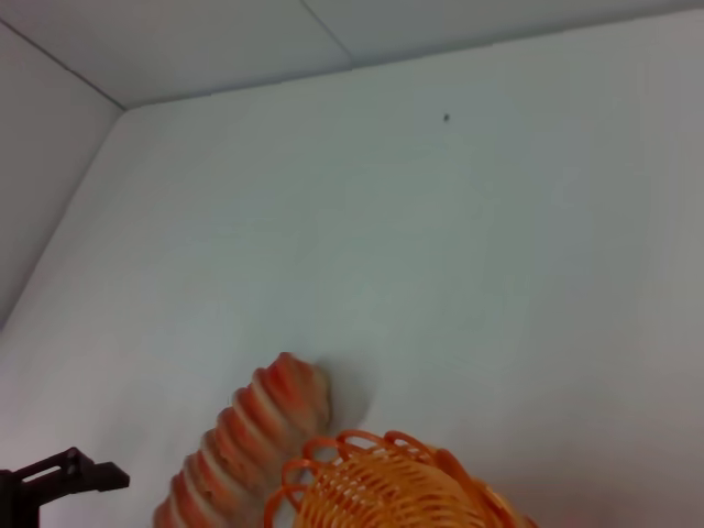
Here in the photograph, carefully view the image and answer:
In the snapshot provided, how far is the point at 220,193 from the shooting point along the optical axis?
57.7 centimetres

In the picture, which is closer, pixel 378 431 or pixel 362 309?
pixel 378 431

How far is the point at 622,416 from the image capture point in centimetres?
27.9

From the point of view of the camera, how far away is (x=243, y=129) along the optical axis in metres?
0.60

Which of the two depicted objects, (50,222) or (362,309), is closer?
(362,309)

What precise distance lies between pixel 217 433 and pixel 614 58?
0.30m

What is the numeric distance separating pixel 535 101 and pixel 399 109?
109mm

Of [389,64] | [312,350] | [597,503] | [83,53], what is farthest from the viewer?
[83,53]

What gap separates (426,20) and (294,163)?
0.486ft

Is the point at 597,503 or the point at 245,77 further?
the point at 245,77

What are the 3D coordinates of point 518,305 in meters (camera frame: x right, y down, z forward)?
(0.080, 0.020, 0.336)

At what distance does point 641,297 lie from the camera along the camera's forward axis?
0.977 ft

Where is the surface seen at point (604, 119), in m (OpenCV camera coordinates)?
(0.130, -0.077, 0.356)

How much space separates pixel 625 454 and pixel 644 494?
17 mm

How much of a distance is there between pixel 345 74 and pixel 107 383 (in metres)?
0.32

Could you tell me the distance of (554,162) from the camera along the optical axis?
363 mm

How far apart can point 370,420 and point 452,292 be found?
0.08 m

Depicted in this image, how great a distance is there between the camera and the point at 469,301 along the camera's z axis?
0.36 meters

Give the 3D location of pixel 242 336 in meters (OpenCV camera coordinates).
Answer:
(-0.082, 0.050, 0.466)

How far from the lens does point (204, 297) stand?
1.704 ft

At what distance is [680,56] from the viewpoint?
0.34 metres

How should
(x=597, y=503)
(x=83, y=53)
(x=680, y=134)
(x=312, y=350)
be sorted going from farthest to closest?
1. (x=83, y=53)
2. (x=312, y=350)
3. (x=680, y=134)
4. (x=597, y=503)

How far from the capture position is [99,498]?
48.6cm
